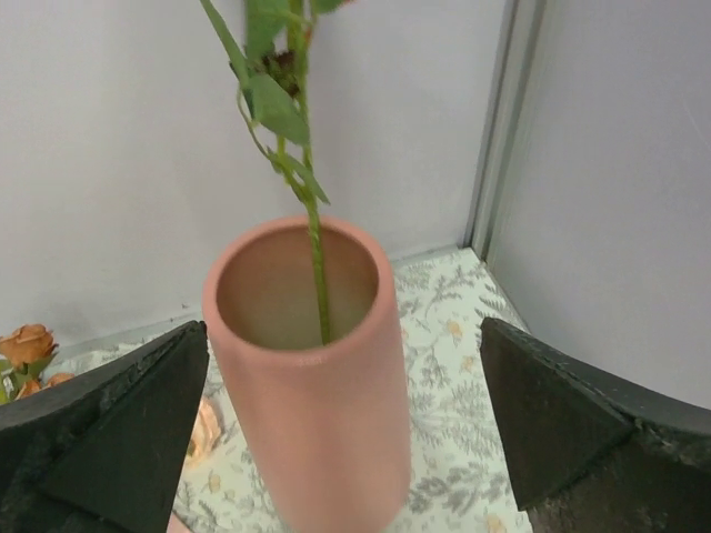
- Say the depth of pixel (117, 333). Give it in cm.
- That's 53.8 centimetres.
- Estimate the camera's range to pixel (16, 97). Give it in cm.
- It's about 34.0 centimetres away.
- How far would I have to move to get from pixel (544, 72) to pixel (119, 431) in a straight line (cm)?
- About 42.9 centimetres, straight-line.
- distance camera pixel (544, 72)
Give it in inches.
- 16.2 inches, roughly.
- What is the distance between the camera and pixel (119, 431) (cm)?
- Somewhere near 9.2 centimetres.
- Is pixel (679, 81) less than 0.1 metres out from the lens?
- nope
